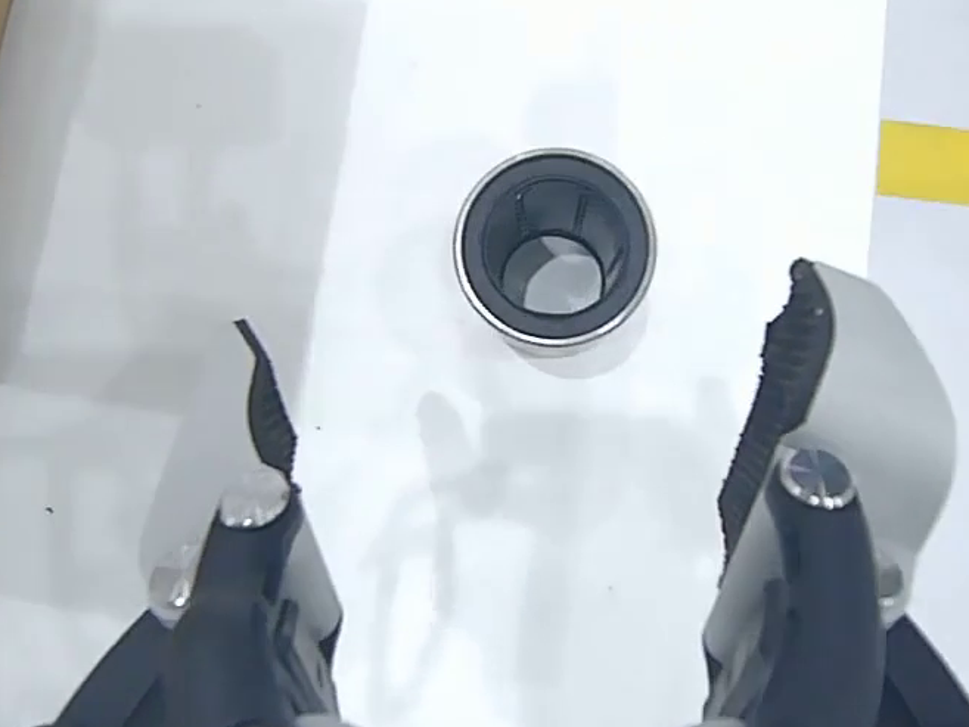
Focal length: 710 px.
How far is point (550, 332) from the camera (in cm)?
17.2
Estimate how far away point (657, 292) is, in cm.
24.1
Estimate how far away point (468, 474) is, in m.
0.238
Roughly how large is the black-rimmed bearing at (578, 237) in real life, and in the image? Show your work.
Actual span: about 4.9 cm
Edge pixels: (464, 289), (644, 208)
Apparent span = sqrt((644 - 464)^2 + (289 - 208)^2) = 197 px
